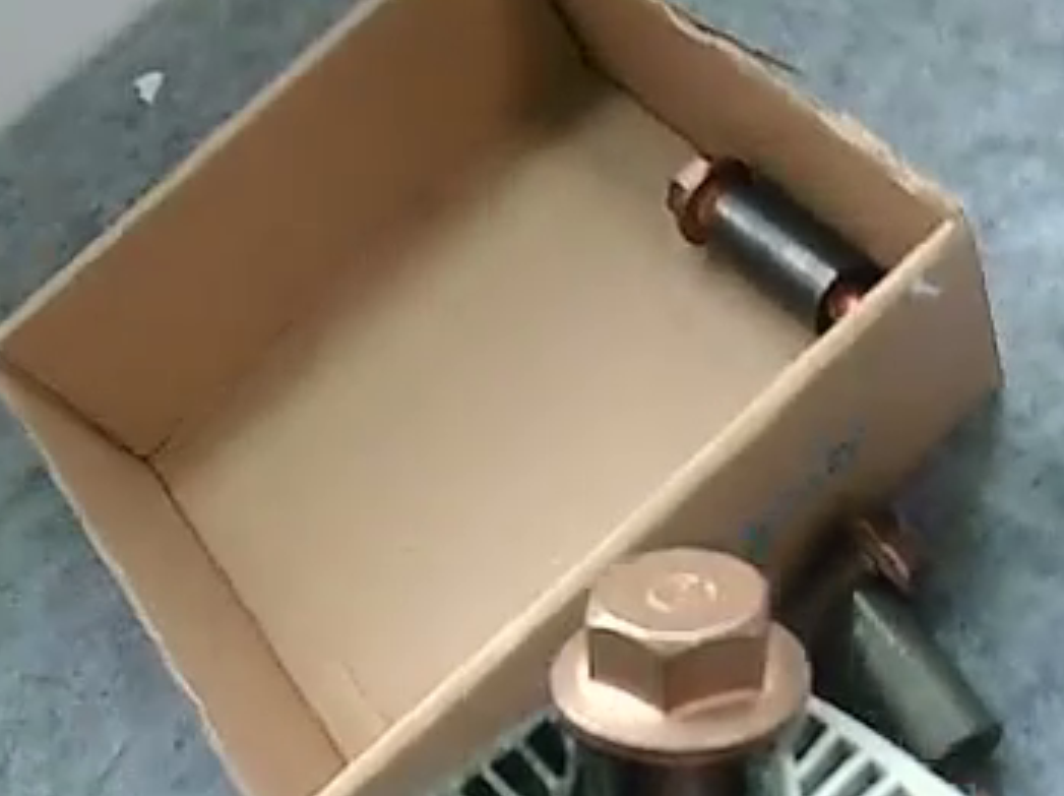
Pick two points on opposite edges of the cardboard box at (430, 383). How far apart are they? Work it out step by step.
Actual size ≈ 15.9 cm
Opposite edges: (132, 603), (810, 104)
Size in pixels = √((810 - 132)² + (603 - 104)²) = 842 px
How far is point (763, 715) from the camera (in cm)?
11.7
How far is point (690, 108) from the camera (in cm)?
31.0
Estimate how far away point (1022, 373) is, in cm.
27.6
